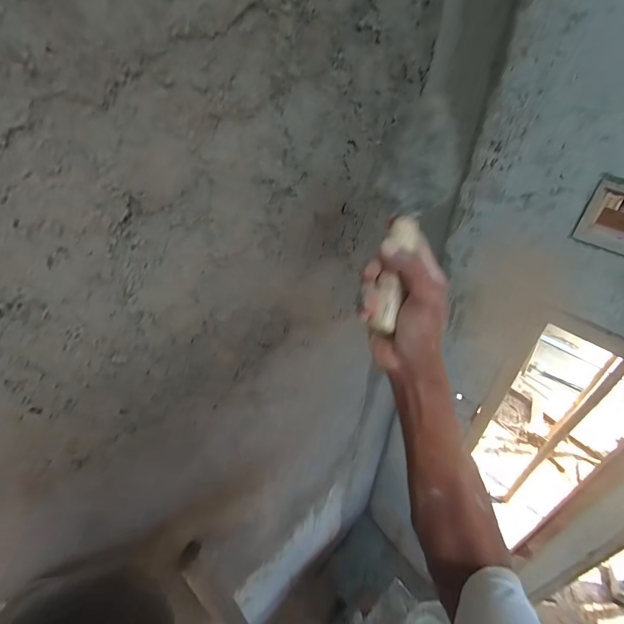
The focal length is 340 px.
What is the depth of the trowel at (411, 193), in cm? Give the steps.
Edge pixels: (456, 123), (371, 323)
Real span ≈ 22.8 cm
Apparent span = √((456 - 371)² + (323 - 123)²) = 217 px
Distance from the camera = focal length · real span / apparent span = 340 · 22.8 / 217 = 35.7 cm
